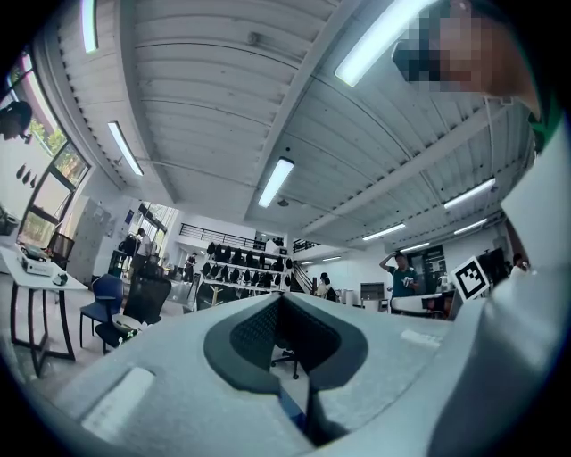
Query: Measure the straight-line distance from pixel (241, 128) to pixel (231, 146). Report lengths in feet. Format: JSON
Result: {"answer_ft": 1.1}
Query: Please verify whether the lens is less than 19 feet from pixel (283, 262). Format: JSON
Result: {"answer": true}
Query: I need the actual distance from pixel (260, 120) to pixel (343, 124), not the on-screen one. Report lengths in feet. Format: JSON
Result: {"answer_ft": 3.2}
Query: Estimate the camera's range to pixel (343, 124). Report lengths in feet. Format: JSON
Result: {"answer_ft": 4.3}
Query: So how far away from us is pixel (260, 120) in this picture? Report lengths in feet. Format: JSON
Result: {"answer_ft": 4.5}
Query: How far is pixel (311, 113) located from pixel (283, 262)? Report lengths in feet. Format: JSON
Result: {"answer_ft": 9.9}
